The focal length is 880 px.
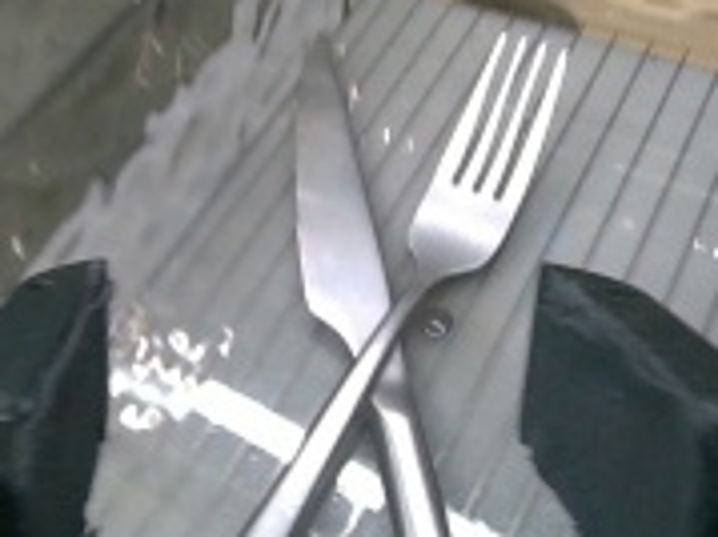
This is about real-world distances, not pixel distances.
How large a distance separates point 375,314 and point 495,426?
39 mm

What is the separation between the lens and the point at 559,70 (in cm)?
26.9

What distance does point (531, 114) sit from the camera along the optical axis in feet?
0.850

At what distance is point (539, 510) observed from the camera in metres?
0.196

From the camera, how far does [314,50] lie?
27.3 centimetres

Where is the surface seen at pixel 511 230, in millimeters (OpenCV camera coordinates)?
(39, -10, 237)

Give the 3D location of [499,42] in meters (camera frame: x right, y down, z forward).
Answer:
(0.042, -0.070, 0.277)

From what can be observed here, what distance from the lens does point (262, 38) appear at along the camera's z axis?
0.243 m

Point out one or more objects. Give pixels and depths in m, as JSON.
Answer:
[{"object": "silver metal knife", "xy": [342, 234], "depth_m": 0.234}, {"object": "silver metal fork", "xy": [475, 190], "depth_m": 0.240}]

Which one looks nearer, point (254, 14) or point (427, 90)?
point (254, 14)

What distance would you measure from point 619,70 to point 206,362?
0.488 feet

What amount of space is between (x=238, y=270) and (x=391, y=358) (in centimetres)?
4.9

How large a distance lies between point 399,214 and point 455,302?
0.101ft

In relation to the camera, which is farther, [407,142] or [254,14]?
[407,142]

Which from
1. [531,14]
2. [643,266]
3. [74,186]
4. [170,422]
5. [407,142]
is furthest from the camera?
[531,14]

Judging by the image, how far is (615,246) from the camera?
0.233 meters

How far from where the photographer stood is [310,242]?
0.762 feet

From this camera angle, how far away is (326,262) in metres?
0.229
